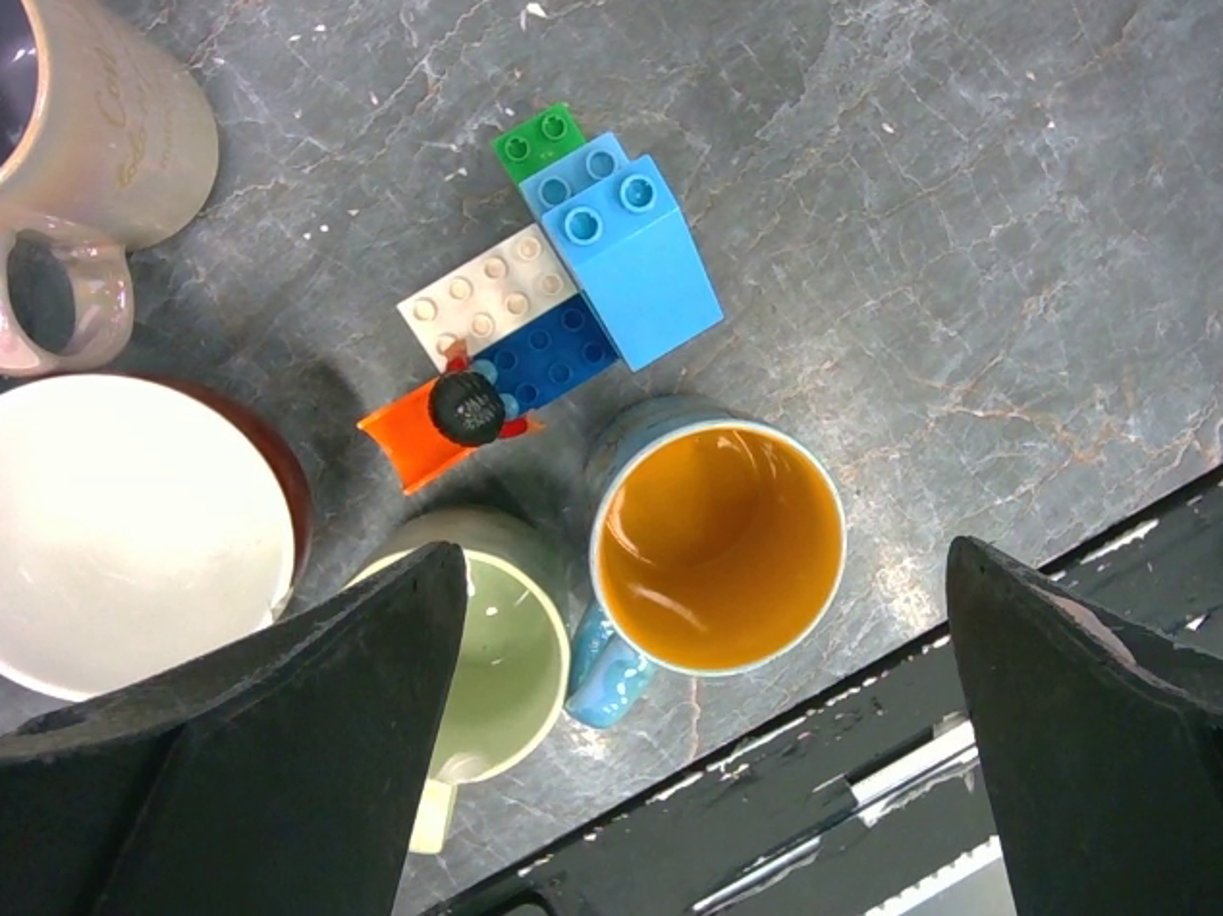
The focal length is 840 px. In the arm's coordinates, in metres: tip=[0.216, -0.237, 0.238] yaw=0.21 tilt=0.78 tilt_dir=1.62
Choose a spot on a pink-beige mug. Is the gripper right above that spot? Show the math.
Pink-beige mug: pixel (49, 143)
Where the gripper would land: (625, 442)
Offset right in the image ≈ -0.162 m
Offset up in the image ≈ 0.096 m
Image right, in the arm's axes = (cos(yaw), sin(yaw)) = (cos(0.21), sin(0.21)) = (0.978, 0.208)
Image up, in the arm's axes = (-sin(yaw), cos(yaw)) = (-0.208, 0.978)
Move = offset right × image right + offset up × image up = -0.162 × (0.978, 0.208) + 0.096 × (-0.208, 0.978) = (-0.178, 0.060) m
Target = tip + move = (0.216, -0.237) + (-0.178, 0.060) = (0.038, -0.177) m
Distance to move = √((-0.178)² + 0.060²) = 0.188 m
Lined up (within 0.02 m)? 0.188 ≥ 0.02, so no
